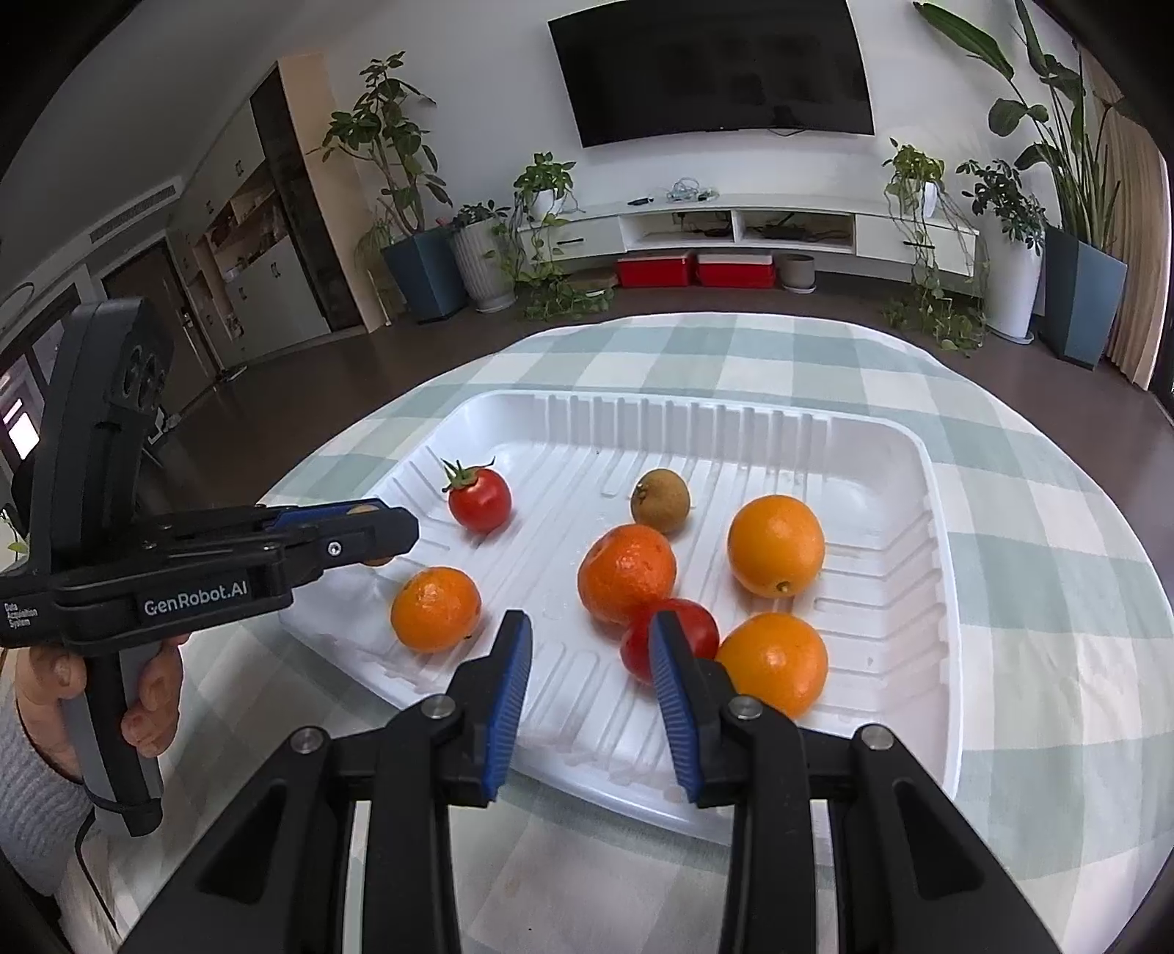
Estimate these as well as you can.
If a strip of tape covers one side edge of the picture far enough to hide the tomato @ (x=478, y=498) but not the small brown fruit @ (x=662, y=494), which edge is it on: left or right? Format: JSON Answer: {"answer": "left"}
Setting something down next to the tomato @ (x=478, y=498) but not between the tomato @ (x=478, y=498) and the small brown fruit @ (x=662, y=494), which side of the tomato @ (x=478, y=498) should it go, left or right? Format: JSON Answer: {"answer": "left"}
